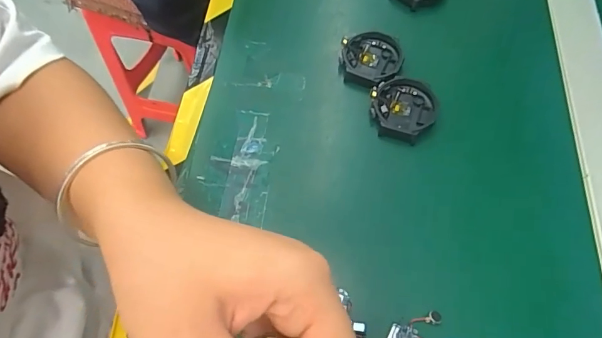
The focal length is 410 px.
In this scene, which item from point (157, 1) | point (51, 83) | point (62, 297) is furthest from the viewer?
point (157, 1)

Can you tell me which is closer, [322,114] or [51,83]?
[51,83]

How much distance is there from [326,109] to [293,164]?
0.174ft

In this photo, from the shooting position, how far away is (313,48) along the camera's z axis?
1.137 ft

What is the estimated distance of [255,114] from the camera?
317 millimetres

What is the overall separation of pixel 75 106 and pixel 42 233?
0.431ft

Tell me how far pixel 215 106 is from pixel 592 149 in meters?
0.283

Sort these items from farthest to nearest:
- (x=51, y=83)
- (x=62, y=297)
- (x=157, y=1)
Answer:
1. (x=157, y=1)
2. (x=62, y=297)
3. (x=51, y=83)

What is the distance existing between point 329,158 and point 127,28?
0.674 m

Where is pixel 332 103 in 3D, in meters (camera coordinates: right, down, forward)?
(0.025, -0.052, 0.322)

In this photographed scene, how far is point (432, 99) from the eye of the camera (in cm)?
31.5

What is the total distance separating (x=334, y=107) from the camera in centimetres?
31.9

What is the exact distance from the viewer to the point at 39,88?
0.812ft

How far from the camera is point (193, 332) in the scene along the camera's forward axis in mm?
136

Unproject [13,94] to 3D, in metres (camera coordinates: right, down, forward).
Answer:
(-0.170, -0.044, 0.244)

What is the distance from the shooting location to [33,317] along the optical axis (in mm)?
268

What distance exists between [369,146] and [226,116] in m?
0.112

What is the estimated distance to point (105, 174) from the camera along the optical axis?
0.197 metres

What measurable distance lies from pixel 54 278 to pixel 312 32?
27.9 cm

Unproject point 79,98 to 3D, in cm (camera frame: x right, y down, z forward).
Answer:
(-13.7, -4.4, 25.5)

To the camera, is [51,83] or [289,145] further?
[289,145]

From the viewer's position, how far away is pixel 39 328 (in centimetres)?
26.8
